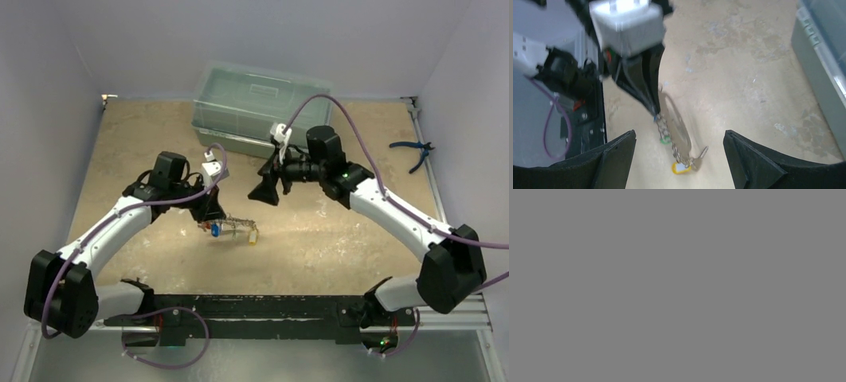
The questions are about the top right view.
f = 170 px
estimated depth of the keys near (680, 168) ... 33.7 cm.
